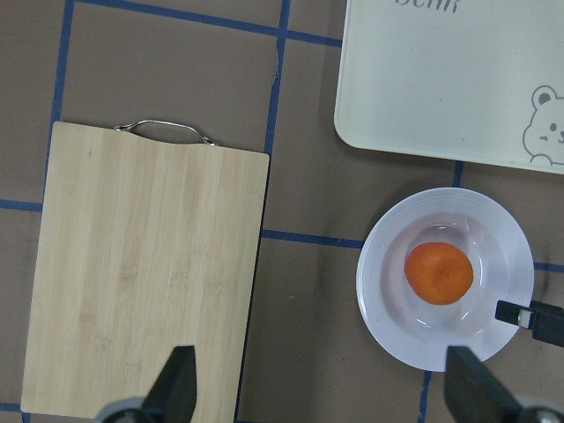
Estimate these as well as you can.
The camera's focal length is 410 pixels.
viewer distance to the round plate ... 19.7 inches
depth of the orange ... 17.9 inches
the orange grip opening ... 3.0 inches
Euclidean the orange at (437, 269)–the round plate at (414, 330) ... 3.7 inches
